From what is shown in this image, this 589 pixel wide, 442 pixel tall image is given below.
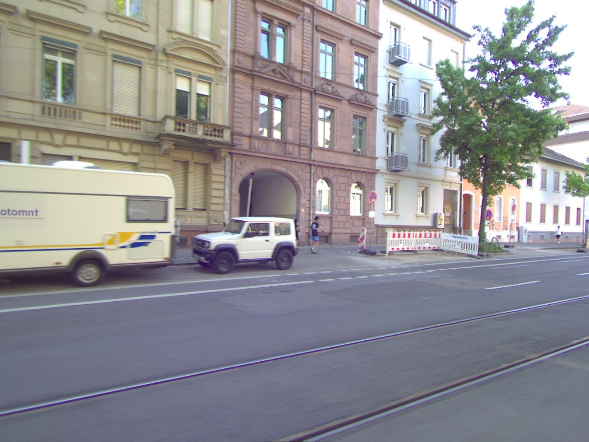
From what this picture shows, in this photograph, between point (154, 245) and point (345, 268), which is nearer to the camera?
point (154, 245)

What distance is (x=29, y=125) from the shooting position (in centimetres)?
1302

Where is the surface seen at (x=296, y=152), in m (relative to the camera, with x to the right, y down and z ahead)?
(0.11, -3.53, 19.55)

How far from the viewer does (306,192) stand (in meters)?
20.0

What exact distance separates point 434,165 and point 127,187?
22.6 m

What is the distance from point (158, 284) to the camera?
9031 millimetres

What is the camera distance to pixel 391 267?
13287mm

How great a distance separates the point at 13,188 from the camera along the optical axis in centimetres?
786

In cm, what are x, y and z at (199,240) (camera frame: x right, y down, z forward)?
(-307, 61, 1163)

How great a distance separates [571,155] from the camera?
47.1 metres

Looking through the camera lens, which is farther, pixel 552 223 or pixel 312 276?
pixel 552 223

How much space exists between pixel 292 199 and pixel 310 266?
785cm

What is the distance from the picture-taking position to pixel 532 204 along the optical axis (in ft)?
115

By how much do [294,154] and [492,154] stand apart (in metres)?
10.6

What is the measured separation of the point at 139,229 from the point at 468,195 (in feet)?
87.9

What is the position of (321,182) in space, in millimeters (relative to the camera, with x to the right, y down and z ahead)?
(1552, -2146, 21311)

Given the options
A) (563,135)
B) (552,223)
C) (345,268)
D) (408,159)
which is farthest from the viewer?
(563,135)

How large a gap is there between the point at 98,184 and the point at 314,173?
1313cm

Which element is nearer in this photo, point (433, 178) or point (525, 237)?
point (433, 178)

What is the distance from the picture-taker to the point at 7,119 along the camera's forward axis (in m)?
12.5

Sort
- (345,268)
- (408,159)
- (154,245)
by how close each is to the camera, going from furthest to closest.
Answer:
(408,159), (345,268), (154,245)

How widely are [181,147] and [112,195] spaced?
761cm

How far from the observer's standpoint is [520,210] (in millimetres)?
33688
